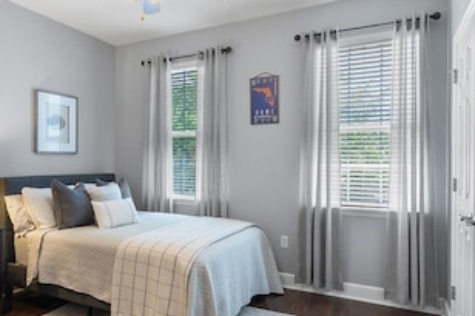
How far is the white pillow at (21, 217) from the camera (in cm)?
330.5
